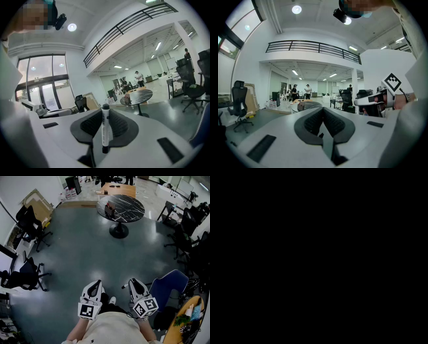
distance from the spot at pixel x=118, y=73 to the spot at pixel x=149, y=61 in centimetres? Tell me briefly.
About 470 cm.
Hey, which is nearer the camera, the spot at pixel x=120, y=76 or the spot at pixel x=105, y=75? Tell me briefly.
The spot at pixel x=105, y=75 is nearer the lens.
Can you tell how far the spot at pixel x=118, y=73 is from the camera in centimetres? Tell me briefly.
I'd estimate 751 cm.
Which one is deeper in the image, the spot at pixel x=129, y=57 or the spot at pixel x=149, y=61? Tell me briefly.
Probably the spot at pixel x=149, y=61.
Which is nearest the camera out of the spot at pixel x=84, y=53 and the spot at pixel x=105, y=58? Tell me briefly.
The spot at pixel x=105, y=58 is nearer.
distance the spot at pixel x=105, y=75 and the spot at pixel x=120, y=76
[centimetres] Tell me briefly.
Best guess: 320 cm.
